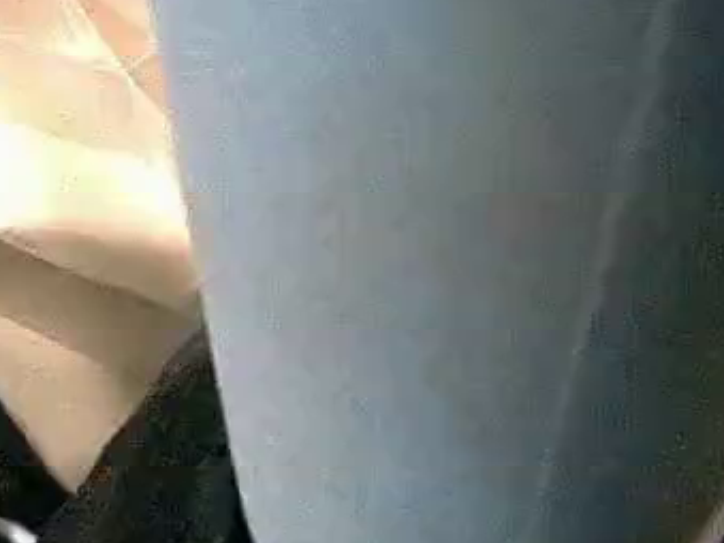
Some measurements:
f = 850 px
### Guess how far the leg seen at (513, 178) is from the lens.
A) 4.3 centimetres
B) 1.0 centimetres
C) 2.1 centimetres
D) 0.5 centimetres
A) 4.3 centimetres

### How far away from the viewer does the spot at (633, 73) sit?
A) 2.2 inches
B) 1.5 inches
B) 1.5 inches

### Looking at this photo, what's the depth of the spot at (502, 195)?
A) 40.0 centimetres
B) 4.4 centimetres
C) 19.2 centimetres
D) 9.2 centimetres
B) 4.4 centimetres

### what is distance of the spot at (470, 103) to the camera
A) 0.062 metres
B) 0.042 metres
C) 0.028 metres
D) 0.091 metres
B) 0.042 metres

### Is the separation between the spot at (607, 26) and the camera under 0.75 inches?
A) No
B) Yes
A) No

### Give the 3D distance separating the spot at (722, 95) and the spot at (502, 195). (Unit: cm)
1.2 centimetres

